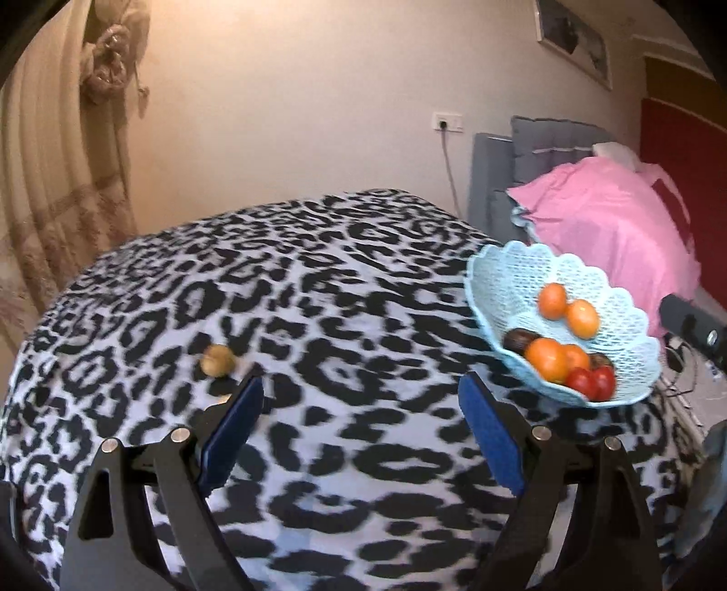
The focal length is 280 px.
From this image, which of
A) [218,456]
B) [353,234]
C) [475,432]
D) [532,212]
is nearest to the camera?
[218,456]

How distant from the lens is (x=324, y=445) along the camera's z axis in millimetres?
164

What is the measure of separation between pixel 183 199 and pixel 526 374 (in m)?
1.327

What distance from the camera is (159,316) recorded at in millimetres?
256

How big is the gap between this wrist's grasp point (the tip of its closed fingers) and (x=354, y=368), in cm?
8.8

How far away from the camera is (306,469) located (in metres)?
0.150

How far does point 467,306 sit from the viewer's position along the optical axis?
27.9cm

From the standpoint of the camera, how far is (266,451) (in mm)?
158

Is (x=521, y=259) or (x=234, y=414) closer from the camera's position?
(x=234, y=414)

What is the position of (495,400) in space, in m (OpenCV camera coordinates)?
(0.049, 0.036, 0.088)

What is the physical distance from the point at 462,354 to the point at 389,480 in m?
0.124

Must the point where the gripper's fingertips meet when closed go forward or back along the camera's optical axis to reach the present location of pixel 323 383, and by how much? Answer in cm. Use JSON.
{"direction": "forward", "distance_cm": 7.5}

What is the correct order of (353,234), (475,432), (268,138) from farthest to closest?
(268,138) > (353,234) > (475,432)

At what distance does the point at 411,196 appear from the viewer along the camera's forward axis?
0.563 metres

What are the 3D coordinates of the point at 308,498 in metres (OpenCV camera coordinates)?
(-0.031, 0.118, 0.134)

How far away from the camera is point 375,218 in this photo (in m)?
0.456

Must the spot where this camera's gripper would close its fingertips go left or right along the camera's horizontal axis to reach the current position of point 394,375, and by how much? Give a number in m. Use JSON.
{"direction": "right", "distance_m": 0.027}

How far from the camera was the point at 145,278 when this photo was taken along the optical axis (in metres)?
0.318

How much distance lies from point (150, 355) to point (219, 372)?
9.5cm

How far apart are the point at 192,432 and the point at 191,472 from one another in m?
0.016

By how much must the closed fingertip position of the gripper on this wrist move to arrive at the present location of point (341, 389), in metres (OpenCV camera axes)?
(-0.014, 0.031, 0.070)

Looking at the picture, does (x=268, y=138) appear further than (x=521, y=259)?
Yes

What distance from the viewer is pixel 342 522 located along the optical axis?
0.122 meters

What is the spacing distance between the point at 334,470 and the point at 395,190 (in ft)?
1.847

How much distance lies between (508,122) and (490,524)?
1.745 metres

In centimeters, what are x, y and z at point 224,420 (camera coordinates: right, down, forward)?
(-4.4, 3.9, 7.7)

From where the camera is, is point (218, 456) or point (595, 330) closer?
point (218, 456)
